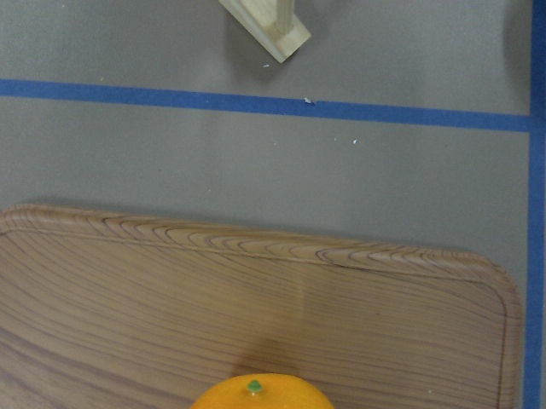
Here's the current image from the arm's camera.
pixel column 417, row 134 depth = 0.23 metres
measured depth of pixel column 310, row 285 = 0.21 metres
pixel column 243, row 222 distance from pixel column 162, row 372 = 0.09 metres
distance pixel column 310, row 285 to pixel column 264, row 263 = 0.03 metres
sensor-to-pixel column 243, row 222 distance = 0.22 metres
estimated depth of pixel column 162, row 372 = 0.21 metres
